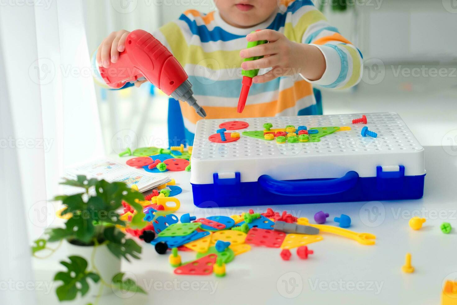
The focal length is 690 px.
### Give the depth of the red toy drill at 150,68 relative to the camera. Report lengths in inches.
35.5 in

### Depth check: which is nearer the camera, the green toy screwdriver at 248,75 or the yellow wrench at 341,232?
the yellow wrench

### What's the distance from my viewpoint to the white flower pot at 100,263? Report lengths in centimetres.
67.4 cm

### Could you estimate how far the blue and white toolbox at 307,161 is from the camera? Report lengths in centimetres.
84.2 cm

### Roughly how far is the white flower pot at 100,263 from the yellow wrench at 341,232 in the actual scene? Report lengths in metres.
0.274 m

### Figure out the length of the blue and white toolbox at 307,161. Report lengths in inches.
11.2 in

